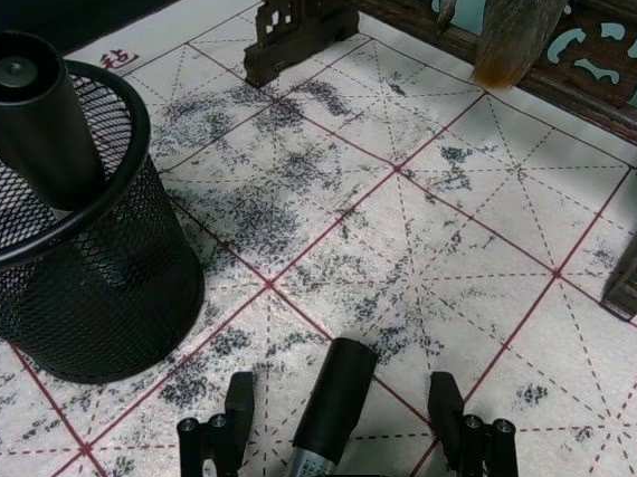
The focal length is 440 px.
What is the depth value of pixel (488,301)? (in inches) 8.2 in
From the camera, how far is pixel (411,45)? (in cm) 32.8 cm
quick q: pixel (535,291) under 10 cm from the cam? No
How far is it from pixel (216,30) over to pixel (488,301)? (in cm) 28.2 cm
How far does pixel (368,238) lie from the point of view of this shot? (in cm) 22.9 cm
